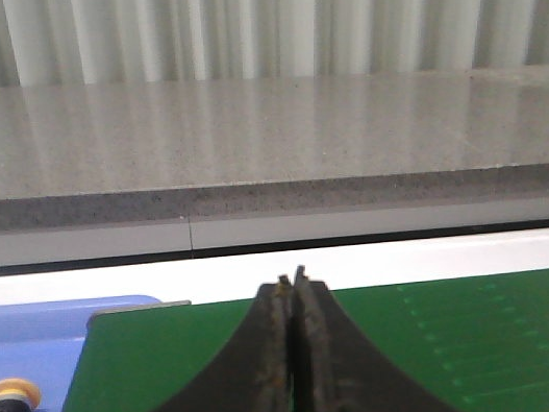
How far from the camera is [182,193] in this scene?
1.856 ft

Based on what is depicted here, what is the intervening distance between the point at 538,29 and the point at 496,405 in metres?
1.103

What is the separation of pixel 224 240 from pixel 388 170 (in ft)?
0.686

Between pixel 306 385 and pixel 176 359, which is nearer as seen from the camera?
pixel 306 385

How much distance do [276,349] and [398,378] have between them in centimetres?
2.1

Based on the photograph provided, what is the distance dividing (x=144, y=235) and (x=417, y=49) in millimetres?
802

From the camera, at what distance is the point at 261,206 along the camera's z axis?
1.909 ft

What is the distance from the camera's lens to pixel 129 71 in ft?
3.498

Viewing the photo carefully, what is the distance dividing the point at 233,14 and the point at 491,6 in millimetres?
576

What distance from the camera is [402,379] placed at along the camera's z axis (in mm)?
76

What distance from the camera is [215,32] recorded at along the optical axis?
1.053 meters

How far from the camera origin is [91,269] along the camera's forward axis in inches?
23.27

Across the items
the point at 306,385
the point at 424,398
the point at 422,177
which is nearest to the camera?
the point at 424,398

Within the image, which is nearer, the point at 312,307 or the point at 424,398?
the point at 424,398

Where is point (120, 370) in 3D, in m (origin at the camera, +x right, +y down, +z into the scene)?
(-0.104, 0.111, 0.352)

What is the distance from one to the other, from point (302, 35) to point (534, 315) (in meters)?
0.820

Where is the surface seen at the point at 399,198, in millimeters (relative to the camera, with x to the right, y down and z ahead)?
(147, -9, 597)

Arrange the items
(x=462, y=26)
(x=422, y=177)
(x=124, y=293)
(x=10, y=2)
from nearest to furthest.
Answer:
(x=124, y=293) < (x=422, y=177) < (x=10, y=2) < (x=462, y=26)

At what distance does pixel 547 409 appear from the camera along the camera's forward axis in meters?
0.301

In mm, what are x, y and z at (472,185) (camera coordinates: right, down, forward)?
(235, -25, 601)

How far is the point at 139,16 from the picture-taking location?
1.015 metres

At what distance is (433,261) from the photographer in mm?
570

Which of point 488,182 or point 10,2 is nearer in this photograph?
point 488,182
